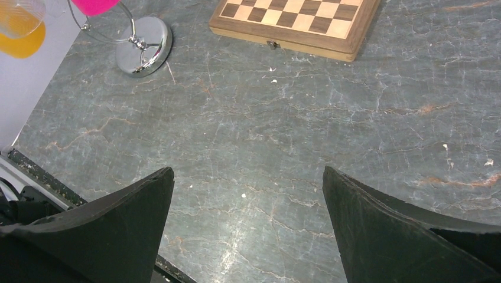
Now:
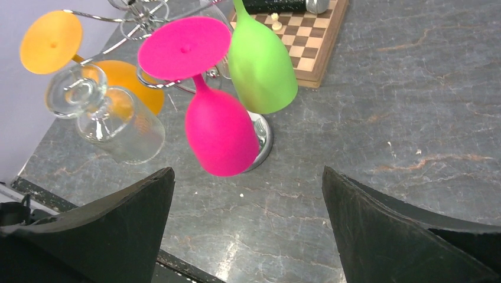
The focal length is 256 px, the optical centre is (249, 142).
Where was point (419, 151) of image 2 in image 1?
[489, 162]
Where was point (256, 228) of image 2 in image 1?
[258, 239]
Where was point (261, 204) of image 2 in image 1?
[266, 209]
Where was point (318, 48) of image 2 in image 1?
[357, 6]
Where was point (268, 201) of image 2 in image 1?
[275, 207]
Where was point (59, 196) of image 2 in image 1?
[50, 173]
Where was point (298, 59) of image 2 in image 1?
[329, 21]
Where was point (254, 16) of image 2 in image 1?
out of view
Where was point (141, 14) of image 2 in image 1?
out of view
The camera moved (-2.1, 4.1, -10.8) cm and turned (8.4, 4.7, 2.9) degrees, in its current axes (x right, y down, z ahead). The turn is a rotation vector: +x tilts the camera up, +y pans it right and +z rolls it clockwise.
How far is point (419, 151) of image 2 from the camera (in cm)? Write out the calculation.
In image 1: (489, 162)
Lens distortion: small
With the camera's turn undone = (489, 162) rotated by (-8.4, -4.7, -2.9) degrees = (458, 187)
Parallax in x = 458 - 419 = 39 px
Pixels from centre = 458 - 249 = 209 px
Depth = (focal length × move right - pixels from centre × move ahead) / parallax = (256 × (-2.1) - 209 × (-10.8)) / 39 = (-537.6 - (-2257.2)) / 39 = 1719.6 / 39 = 44.1 cm
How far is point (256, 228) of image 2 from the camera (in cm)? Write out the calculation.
In image 1: (258, 239)
Lens distortion: small
With the camera's turn undone = (258, 239) rotated by (-8.4, -4.7, -2.9) degrees = (243, 285)
Parallax in y = 285 - 228 = 57 px
Pixels from centre = 285 - 142 = 143 px
Depth = (focal length × move down - pixels from centre × move ahead) / parallax = (256 × 4.1 - 143 × (-10.8)) / 57 = (1049.6 - (-1544.4)) / 57 = 2594 / 57 = 45.5 cm
